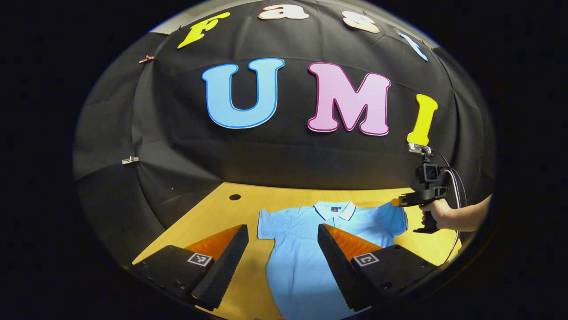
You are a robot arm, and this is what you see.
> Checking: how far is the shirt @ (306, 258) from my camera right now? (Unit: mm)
281
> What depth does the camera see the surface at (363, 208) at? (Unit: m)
0.481
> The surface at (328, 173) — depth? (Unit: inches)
23.1
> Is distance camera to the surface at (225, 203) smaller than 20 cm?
Nope
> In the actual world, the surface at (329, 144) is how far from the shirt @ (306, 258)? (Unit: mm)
435
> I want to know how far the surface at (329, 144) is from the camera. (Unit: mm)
520
